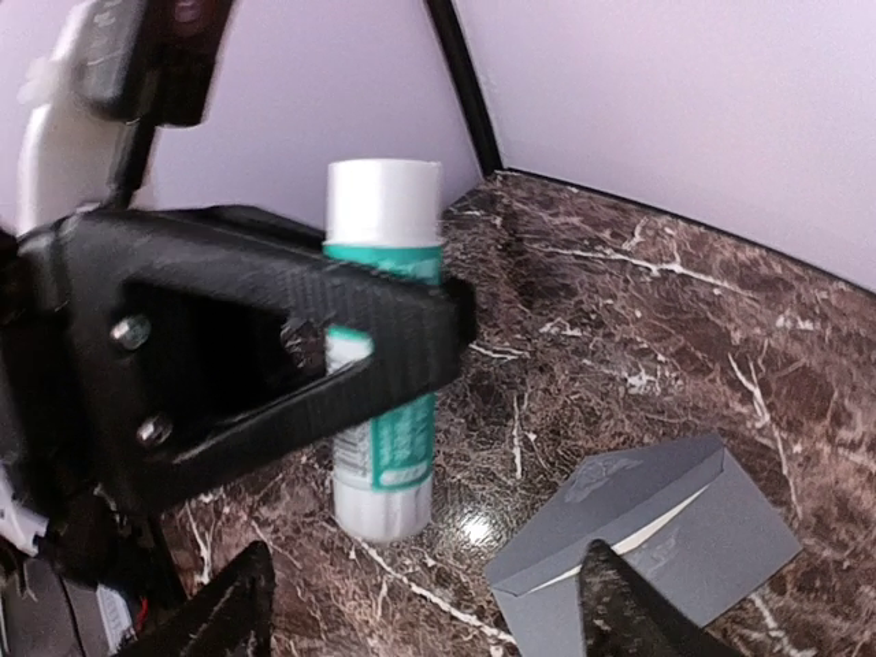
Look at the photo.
### If the glue stick at pixel (x=385, y=201) were put where the envelope at pixel (x=676, y=505) is and the envelope at pixel (x=676, y=505) where the glue stick at pixel (x=385, y=201) is, would the envelope at pixel (x=676, y=505) be moving away from the camera?
a) no
b) yes
a

### Would a robot be mistaken if it reported that the glue stick at pixel (x=385, y=201) appears right of the envelope at pixel (x=676, y=505) in the camera image?
a) no
b) yes
b

### To set a block down between the glue stick at pixel (x=385, y=201) and the envelope at pixel (x=676, y=505) in the image, which side of the glue stick at pixel (x=385, y=201) should it go on, left or right?
a) right
b) left
a

### If you pan a magnifier downward starting at the photo's top edge, which of the glue stick at pixel (x=385, y=201) or the envelope at pixel (x=676, y=505) does it pass over first?
a) the envelope
b) the glue stick
b

### Cutting a taut straight cable from the camera to each object, which object, the glue stick at pixel (x=385, y=201) or the envelope at pixel (x=676, y=505), gets the shorter cable?
a) the glue stick
b) the envelope
a

